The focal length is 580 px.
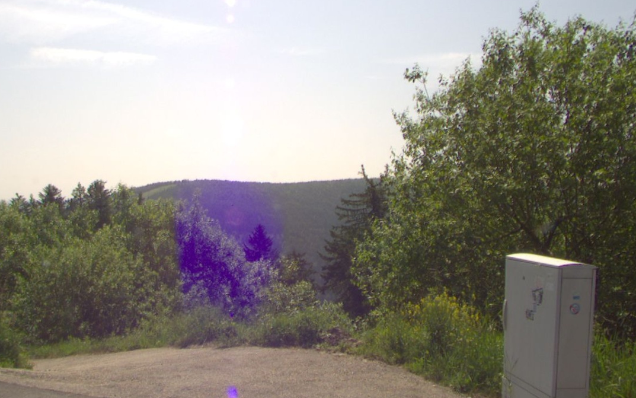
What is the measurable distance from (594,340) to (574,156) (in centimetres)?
517

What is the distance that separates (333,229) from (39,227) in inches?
1690

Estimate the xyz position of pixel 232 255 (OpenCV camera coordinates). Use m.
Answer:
(-2.98, 1.87, 19.82)

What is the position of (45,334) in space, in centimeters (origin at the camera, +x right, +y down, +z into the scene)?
(-684, 327, 1368)

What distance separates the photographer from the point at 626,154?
9.66 meters

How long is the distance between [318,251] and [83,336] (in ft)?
149

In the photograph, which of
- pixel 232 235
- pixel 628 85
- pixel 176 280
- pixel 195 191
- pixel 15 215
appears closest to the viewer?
pixel 628 85

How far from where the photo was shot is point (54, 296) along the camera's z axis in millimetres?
14548

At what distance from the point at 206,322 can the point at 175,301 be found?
6.50m

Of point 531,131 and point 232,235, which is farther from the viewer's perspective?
point 232,235

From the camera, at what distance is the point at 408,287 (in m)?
13.3

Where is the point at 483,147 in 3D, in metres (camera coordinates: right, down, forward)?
(2.79, -0.83, 10.67)

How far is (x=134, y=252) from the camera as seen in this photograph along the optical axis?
17.3 m

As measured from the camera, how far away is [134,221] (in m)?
18.0

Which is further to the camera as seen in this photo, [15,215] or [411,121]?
[15,215]

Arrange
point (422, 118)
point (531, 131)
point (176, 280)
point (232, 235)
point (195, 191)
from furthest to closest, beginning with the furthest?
1. point (232, 235)
2. point (195, 191)
3. point (176, 280)
4. point (422, 118)
5. point (531, 131)

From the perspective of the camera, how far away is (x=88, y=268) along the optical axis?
14471 millimetres

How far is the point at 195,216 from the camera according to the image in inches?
732

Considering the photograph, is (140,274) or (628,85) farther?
(140,274)

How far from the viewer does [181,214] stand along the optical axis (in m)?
18.4

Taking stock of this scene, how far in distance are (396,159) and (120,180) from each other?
958 cm

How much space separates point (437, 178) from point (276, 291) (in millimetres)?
12147

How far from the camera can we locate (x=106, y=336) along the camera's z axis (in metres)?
14.2
